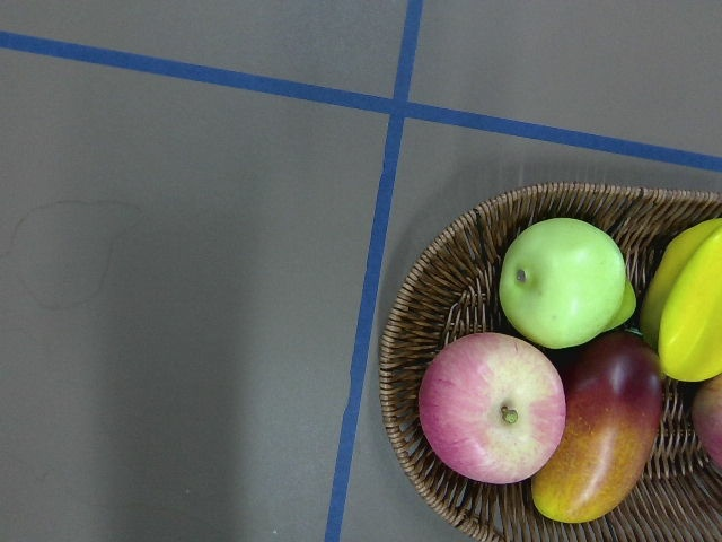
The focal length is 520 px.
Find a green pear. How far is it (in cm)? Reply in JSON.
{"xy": [563, 283], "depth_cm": 28.9}
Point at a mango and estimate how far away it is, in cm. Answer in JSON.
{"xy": [598, 429], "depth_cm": 29.7}
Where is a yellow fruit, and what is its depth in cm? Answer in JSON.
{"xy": [690, 298], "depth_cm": 30.1}
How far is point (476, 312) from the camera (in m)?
0.34
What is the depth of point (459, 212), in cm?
35.1
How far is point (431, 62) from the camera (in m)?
0.34
